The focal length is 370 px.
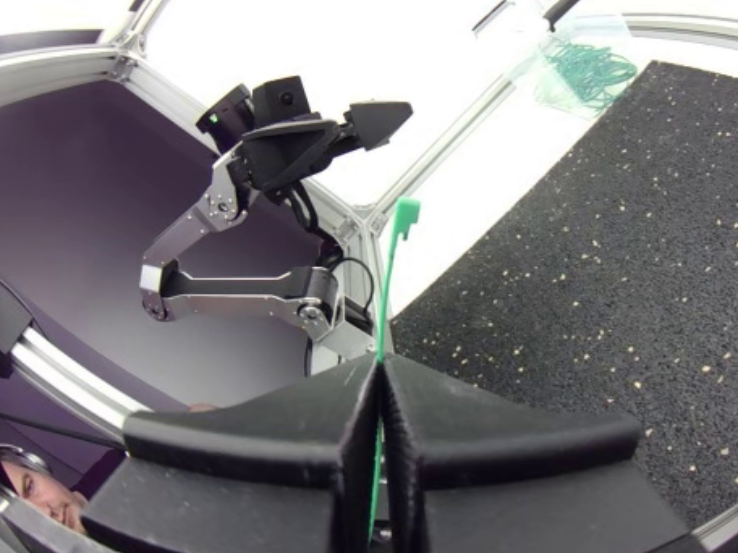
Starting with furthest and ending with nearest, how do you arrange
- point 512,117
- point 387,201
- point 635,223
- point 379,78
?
point 387,201, point 379,78, point 512,117, point 635,223

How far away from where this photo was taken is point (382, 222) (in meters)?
0.851

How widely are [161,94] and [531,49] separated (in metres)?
0.746

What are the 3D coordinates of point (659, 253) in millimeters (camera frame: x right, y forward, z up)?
(261, 256, 19)

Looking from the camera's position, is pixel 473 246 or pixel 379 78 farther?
pixel 379 78

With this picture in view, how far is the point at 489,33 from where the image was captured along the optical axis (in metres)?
0.554

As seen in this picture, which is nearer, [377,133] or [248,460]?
[248,460]

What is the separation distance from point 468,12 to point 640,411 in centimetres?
80.4

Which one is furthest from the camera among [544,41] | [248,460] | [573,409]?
[544,41]

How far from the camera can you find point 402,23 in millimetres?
648

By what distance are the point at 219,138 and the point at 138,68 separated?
569mm

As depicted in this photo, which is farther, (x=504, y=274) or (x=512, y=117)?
(x=512, y=117)

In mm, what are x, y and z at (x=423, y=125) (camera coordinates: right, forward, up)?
(121, 780, 343)

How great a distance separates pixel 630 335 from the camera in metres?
0.247

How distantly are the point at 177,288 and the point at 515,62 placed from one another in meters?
0.591

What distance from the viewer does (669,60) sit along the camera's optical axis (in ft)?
1.103

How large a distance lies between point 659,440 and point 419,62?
0.788 metres

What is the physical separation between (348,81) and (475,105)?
283 mm

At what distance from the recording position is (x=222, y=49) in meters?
0.647

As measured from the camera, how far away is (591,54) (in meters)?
0.371

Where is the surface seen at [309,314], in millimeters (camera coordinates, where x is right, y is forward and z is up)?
(-73, 447, -47)

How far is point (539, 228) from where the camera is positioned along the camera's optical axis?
1.347ft

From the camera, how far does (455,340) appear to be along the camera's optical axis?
43.1 centimetres
